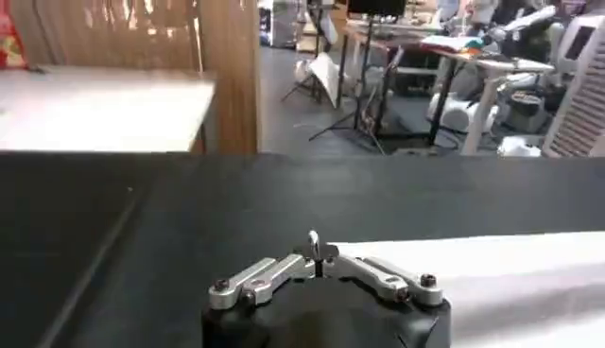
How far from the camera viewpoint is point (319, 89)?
147.87 inches

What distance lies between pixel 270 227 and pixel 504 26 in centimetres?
284.5

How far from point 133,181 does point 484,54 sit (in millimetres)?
1878

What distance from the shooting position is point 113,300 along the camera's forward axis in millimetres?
291

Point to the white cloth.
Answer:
(482, 269)

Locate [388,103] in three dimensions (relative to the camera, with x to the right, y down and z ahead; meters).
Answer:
(1.027, -0.827, 3.648)

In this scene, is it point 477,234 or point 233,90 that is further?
point 233,90

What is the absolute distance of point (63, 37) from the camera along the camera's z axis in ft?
3.44

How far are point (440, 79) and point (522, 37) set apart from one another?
4.420 feet

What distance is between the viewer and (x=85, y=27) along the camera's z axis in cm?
103.8

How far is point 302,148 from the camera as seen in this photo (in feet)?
8.32

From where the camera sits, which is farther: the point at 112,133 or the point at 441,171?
the point at 112,133

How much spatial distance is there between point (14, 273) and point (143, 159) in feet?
0.79

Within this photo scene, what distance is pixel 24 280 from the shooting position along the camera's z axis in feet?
1.00

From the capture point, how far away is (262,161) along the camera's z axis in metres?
0.53

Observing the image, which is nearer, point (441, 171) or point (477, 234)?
point (477, 234)

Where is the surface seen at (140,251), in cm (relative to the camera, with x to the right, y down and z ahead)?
(-17.8, 8.5, 34.6)

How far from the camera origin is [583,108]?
4.407 ft
